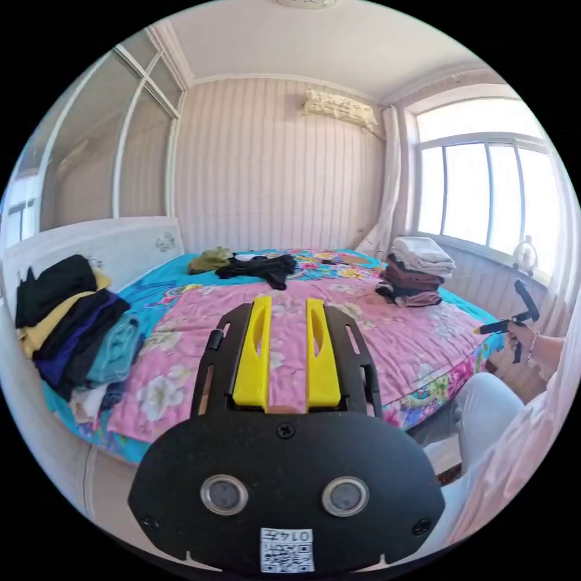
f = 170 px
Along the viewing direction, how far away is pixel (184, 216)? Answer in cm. Somewhere near 170.5 centimetres.
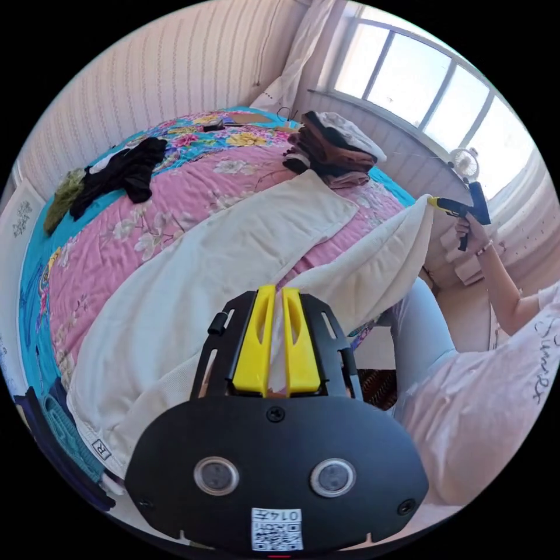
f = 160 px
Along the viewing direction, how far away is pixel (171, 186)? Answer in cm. Somewhere near 40.8 centimetres.
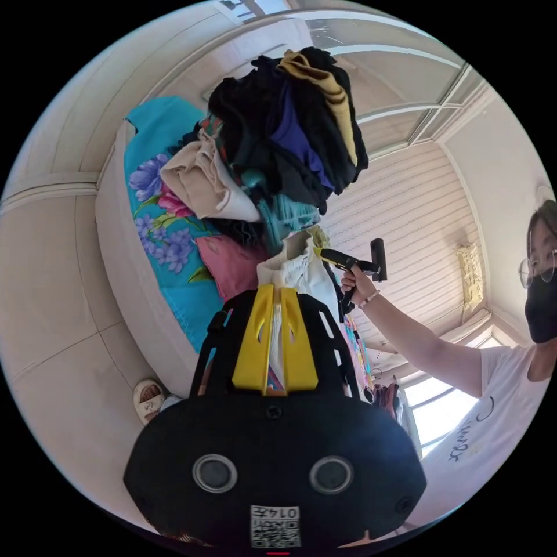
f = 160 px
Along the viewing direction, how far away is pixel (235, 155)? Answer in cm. Somewhere near 16.3 centimetres.
